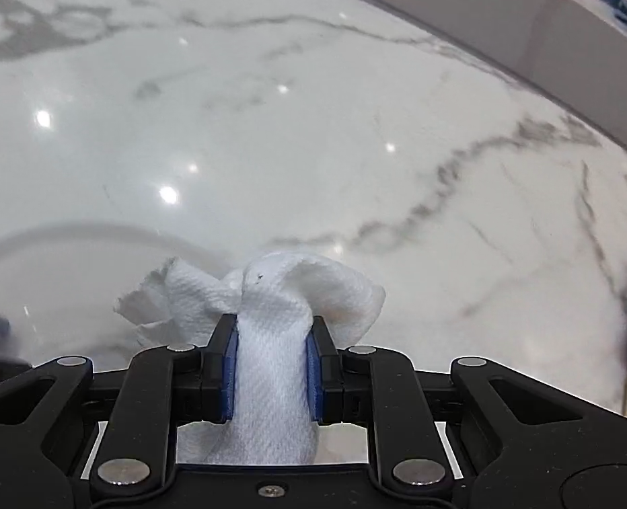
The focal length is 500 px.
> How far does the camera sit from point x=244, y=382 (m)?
~0.121 metres.
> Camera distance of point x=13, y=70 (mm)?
~309 millimetres.
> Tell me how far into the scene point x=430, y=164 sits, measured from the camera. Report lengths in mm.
~374 millimetres.
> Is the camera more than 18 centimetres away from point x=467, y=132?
Yes.
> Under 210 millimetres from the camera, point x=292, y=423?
Yes.
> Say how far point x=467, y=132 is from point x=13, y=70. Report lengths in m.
~0.374 metres.
